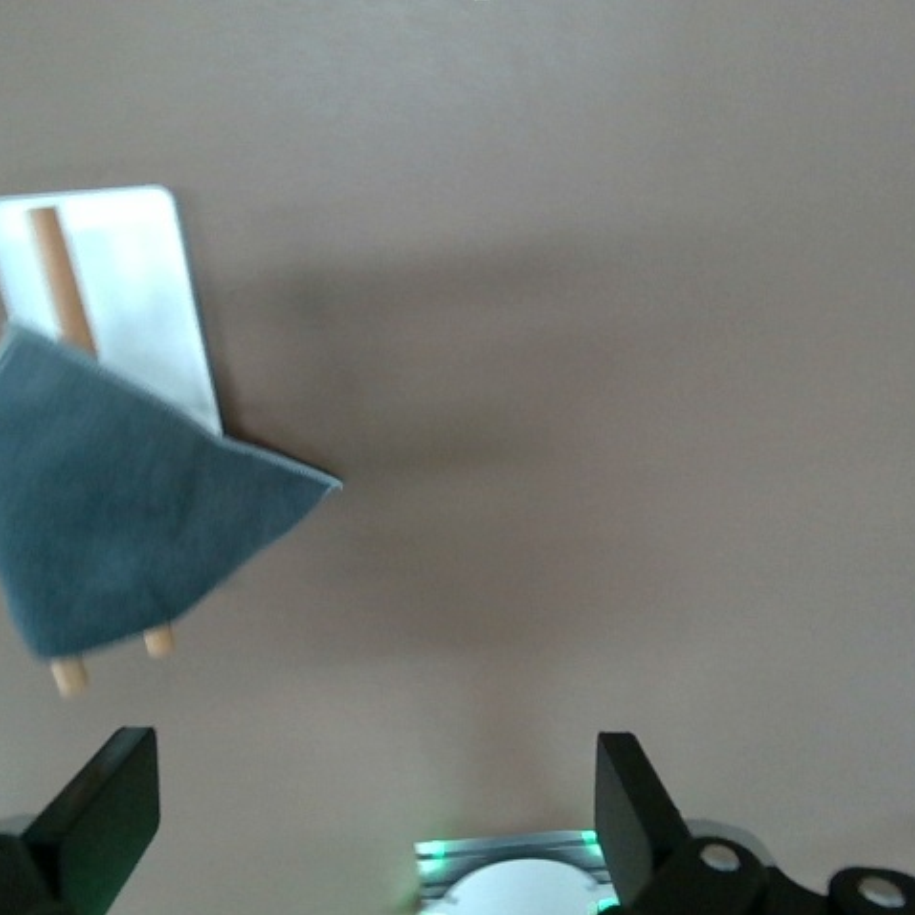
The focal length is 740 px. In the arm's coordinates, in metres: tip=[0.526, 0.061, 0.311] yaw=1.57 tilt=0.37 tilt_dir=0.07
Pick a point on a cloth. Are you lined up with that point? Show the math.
Cloth: at (111, 510)
Where the gripper would land: (394, 333)
Offset right in the picture: about -0.143 m
Offset up in the picture: about -0.054 m
Picture right, in the arm's axes = (cos(yaw), sin(yaw)) = (cos(1.57), sin(1.57)) = (0.001, 1.000)
Picture up, in the arm's axes = (-sin(yaw), cos(yaw)) = (-1.000, 0.001)
Move = offset right * picture right + offset up * picture up = -0.143 * (0.001, 1.000) + (-0.054) * (-1.000, 0.001) = (0.054, -0.143) m
New position = tip + move = (0.526, 0.061) + (0.054, -0.143) = (0.580, -0.082) m
Length of the move = sqrt(0.054^2 + (-0.143)^2) = 0.153 m
Lined up (within 0.02 m)? 0.153 >= 0.02, so no
